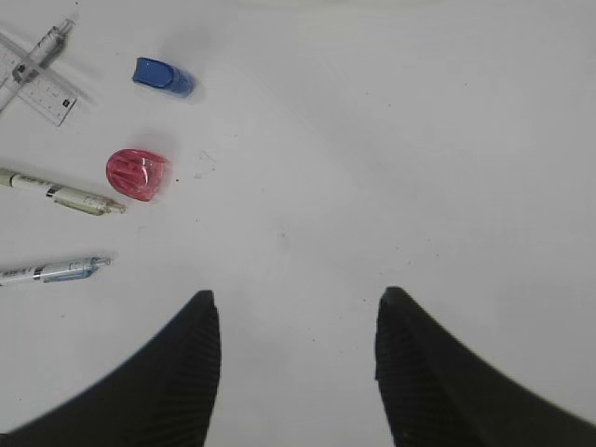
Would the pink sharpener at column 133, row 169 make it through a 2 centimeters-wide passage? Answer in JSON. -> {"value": false}
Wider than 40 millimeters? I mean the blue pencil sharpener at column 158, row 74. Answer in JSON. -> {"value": false}
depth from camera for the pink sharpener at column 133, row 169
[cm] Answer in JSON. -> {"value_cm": 35.3}
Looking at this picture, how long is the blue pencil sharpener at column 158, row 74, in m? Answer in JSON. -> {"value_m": 0.042}
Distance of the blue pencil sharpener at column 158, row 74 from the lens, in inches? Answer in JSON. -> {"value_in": 12.8}
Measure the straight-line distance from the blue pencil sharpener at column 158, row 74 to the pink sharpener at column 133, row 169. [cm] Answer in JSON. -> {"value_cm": 7.6}
